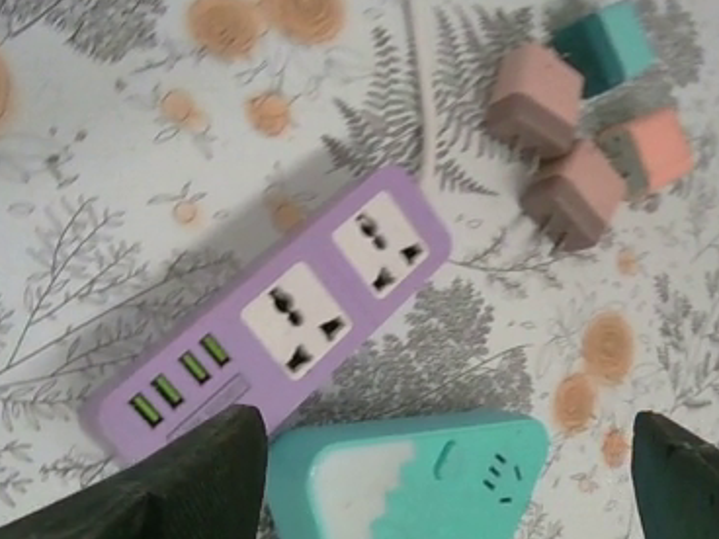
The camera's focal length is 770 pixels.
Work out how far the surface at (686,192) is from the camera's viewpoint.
18.4 inches.
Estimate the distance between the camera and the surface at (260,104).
13.2 inches.
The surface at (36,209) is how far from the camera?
11.3 inches.
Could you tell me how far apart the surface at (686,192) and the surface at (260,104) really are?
11.0 inches.
